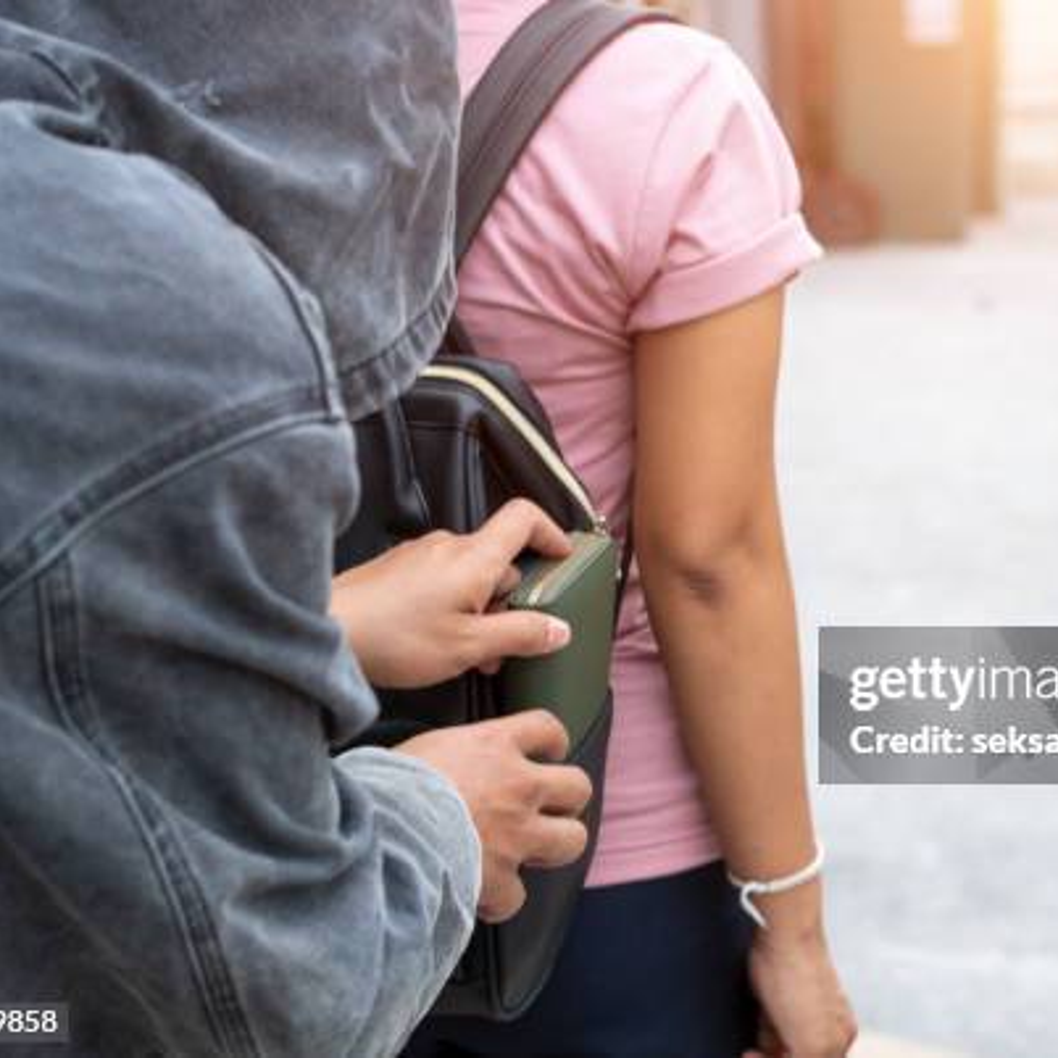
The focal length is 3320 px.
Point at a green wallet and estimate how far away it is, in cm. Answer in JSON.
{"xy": [588, 643], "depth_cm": 176.7}
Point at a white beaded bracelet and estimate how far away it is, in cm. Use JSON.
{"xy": [775, 885], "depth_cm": 201.0}
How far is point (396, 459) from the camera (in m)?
1.749
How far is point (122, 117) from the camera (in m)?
1.384
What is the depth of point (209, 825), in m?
1.368
